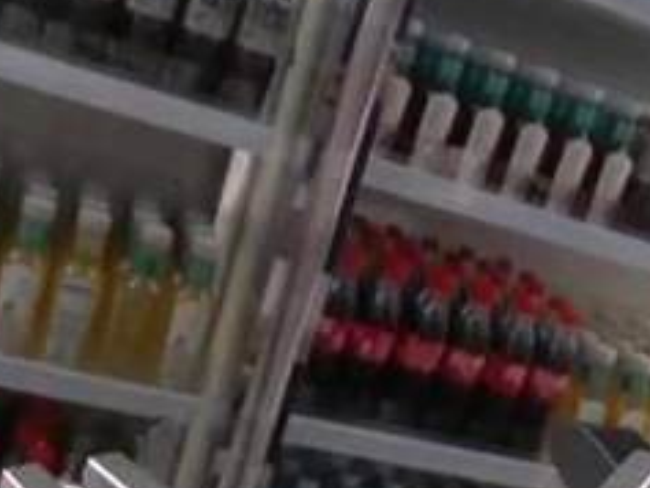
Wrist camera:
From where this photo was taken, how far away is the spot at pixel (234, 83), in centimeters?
Approximately 117.4 cm.
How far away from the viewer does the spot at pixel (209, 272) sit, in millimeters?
Estimated at 1165 mm.
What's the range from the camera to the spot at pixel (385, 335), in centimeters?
Estimated at 124.9 cm.
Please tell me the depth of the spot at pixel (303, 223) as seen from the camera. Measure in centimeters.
The camera is 106.2 cm from the spot at pixel (303, 223).
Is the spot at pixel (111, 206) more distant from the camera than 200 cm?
No.
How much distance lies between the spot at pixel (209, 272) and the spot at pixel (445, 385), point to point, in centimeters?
~38.0 cm
